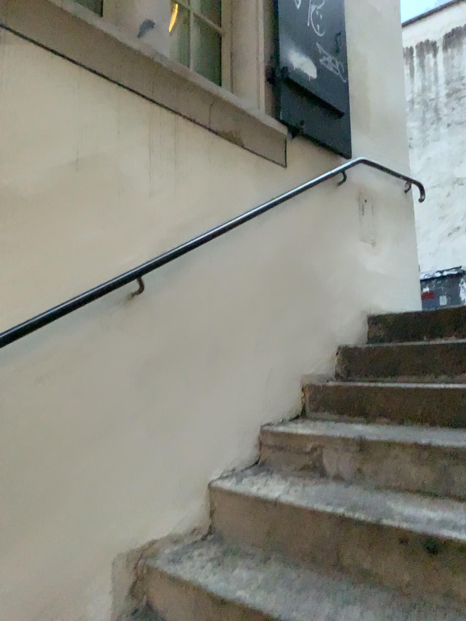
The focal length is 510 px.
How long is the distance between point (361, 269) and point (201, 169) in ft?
4.04

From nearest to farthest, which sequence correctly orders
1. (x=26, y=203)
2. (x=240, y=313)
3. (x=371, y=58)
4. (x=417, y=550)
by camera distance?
1. (x=417, y=550)
2. (x=26, y=203)
3. (x=240, y=313)
4. (x=371, y=58)

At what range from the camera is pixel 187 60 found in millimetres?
2387

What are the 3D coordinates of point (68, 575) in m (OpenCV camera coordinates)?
(-0.46, 0.75, 1.43)

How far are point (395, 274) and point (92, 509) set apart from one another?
2.24 m

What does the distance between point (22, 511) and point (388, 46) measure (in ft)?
11.4

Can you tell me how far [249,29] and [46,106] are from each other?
4.42 ft

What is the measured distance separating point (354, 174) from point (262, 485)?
1.91 metres

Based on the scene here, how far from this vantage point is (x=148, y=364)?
1745 millimetres

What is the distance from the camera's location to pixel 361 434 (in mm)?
1830

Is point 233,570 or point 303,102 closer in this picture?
point 233,570

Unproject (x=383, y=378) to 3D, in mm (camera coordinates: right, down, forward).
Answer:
(652, 321, 2213)

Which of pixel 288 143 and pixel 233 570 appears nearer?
pixel 233 570

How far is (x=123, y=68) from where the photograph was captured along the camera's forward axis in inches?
70.6

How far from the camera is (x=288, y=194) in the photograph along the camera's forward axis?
246 cm

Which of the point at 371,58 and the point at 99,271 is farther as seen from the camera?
the point at 371,58

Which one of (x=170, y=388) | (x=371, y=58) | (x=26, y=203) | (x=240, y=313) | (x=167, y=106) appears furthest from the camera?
(x=371, y=58)

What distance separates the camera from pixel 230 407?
201 centimetres

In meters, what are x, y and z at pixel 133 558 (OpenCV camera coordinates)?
(-0.30, 0.79, 1.59)

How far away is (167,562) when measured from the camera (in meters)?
1.61

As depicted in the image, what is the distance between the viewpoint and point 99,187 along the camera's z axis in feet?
5.49

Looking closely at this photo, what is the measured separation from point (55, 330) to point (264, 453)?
0.99m

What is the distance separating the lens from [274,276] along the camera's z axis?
2305 millimetres
